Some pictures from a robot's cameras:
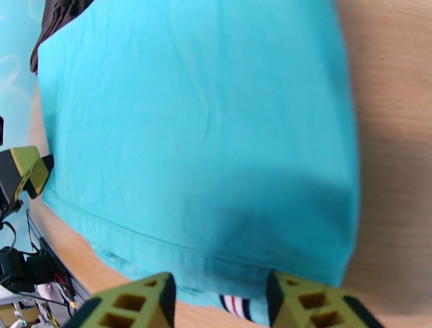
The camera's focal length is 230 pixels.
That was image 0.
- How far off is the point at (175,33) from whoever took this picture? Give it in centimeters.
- 13.5 centimetres.
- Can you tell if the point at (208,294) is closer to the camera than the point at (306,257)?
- No.
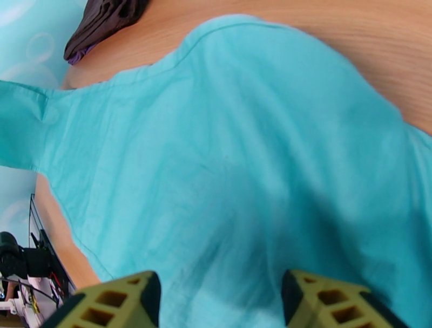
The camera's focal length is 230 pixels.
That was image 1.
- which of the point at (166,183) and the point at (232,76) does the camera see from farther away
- The point at (166,183).
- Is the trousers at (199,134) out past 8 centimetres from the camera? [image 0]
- Yes.
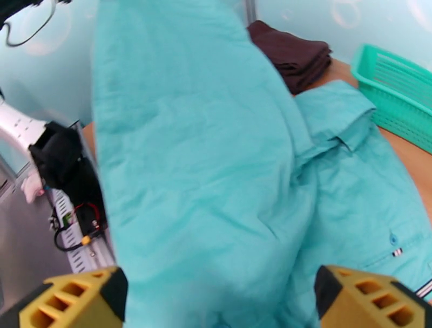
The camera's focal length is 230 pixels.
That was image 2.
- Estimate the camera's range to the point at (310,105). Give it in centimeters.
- 38.0 centimetres.
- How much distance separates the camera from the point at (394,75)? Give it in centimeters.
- 42.7 centimetres.
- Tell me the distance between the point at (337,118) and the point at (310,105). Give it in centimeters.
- 6.8 centimetres.
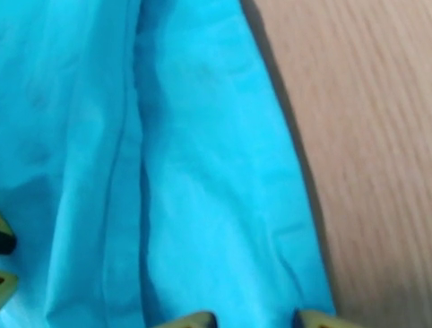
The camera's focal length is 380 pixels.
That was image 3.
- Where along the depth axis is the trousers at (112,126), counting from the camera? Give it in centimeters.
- 13.9 centimetres.
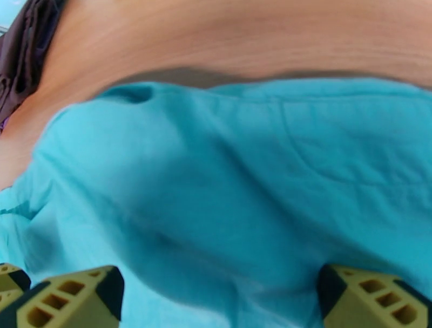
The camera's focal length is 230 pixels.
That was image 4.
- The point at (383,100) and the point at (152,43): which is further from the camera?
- The point at (152,43).
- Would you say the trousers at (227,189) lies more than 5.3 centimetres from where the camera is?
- Yes.
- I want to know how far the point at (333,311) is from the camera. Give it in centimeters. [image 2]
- 7.1 centimetres.
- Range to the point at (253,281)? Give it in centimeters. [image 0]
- 11.5 centimetres.
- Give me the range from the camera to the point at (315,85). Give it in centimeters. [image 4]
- 9.7 centimetres.
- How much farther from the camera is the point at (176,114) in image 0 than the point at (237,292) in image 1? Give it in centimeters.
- 2.2 centimetres.
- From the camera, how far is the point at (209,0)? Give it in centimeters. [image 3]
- 14.2 centimetres.
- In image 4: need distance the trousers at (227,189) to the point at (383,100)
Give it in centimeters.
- 9.1 centimetres.
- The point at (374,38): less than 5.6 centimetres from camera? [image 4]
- No.
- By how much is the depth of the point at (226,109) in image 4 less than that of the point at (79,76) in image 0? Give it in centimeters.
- 10.0 centimetres.
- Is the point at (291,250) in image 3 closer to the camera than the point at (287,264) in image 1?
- No.
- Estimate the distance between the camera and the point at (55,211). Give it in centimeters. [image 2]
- 34.5 centimetres.
